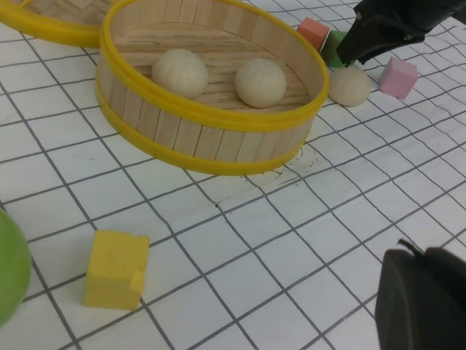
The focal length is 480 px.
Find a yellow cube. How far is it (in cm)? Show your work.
Location: (118, 261)
Edges: (110, 308), (121, 233)
Size in the image = √((121 − 110)² + (308 − 233)²) = 76 px
True size ≈ 4.7 cm
Depth = focal length × true size ÷ size in the image = 480 × 4.7 ÷ 76 = 29.7 cm
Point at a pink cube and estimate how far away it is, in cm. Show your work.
Location: (399, 74)
Edges: (390, 94), (406, 62)
Size in the image = √((406 − 390)² + (94 − 62)²) = 36 px
True size ≈ 4.5 cm
Depth = focal length × true size ÷ size in the image = 480 × 4.5 ÷ 36 = 60.0 cm
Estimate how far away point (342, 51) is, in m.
0.519
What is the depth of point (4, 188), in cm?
35.1
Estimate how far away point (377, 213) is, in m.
0.447
